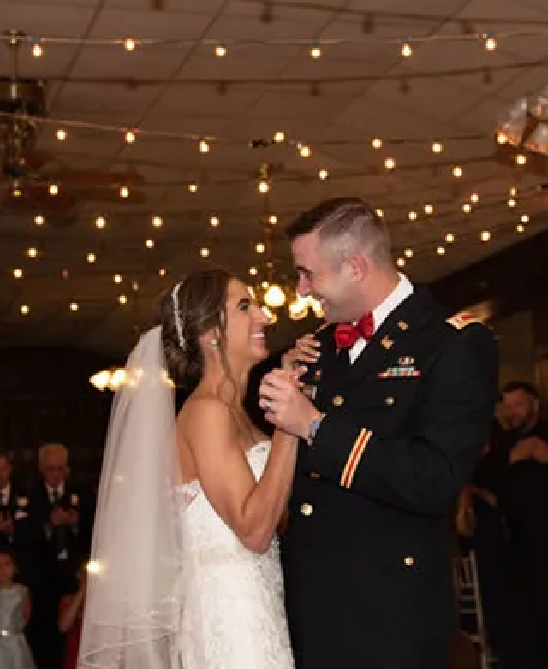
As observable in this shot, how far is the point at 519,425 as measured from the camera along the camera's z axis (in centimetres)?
716

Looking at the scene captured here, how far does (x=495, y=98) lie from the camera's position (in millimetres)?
8213

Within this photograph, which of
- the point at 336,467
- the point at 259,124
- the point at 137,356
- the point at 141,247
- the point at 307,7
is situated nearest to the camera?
the point at 336,467

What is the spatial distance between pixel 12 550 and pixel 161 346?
5702mm

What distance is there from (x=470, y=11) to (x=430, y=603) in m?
4.81

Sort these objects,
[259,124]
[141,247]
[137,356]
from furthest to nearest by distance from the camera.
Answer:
1. [141,247]
2. [259,124]
3. [137,356]

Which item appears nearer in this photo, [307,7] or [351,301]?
[351,301]

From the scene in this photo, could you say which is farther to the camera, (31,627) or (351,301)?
(31,627)

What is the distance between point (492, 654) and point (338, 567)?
5.99 m

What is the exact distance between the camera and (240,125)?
8762 mm

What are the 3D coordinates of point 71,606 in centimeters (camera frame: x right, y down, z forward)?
(-108, 145, 832)

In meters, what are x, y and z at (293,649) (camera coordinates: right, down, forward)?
(0.04, 0.58, 2.87)

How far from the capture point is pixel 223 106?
842 centimetres

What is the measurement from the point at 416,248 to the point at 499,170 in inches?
97.4

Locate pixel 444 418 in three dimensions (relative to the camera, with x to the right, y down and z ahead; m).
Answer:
(0.29, 0.14, 2.64)

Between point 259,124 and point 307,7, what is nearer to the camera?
point 307,7

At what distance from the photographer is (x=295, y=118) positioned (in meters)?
8.68

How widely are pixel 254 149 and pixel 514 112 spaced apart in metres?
3.22

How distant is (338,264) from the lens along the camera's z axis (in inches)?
109

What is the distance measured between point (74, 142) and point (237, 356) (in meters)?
6.13

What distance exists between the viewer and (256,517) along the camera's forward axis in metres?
2.85

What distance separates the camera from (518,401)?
7080 millimetres

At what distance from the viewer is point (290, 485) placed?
2.82m
